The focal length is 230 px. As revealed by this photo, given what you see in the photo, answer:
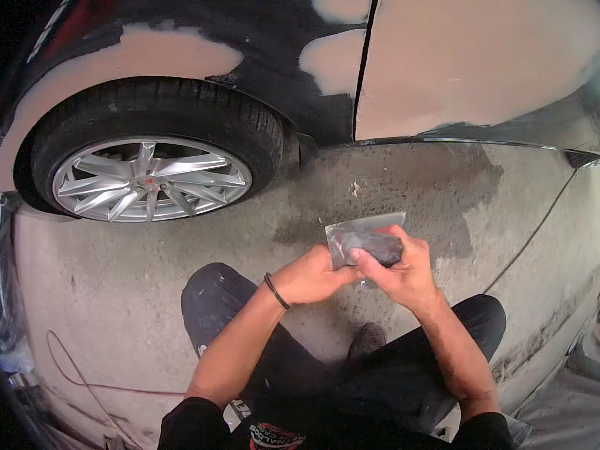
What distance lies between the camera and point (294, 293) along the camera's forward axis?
303mm

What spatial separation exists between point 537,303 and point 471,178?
85.7 cm

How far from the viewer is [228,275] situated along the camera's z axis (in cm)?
40.0

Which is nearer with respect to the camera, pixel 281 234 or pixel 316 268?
pixel 316 268

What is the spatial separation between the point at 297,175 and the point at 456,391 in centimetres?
70.1

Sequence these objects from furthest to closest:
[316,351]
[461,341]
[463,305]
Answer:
[316,351] > [463,305] > [461,341]

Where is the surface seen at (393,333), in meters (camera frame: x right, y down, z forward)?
(0.299, 0.360, 0.655)

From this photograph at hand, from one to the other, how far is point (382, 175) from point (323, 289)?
562mm

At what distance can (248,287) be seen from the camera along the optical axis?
39.8 cm

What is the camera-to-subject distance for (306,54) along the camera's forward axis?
0.182 m

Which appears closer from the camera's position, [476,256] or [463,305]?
[463,305]

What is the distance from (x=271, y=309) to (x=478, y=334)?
37.1 cm

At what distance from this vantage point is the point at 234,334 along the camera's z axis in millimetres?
291

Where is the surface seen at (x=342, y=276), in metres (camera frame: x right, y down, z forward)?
(0.059, 0.072, 0.313)

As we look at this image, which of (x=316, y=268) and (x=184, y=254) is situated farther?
(x=184, y=254)

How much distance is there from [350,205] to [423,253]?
1.561 ft

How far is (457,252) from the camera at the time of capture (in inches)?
27.97

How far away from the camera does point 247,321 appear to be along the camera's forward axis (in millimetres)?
295

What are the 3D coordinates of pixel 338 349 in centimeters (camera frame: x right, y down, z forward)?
(11.1, 39.3, 64.8)

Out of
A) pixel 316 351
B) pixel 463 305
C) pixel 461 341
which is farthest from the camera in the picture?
pixel 316 351

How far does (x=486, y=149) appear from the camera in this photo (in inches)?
30.36

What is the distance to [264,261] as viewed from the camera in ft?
2.298

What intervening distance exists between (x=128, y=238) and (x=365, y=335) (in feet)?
2.955
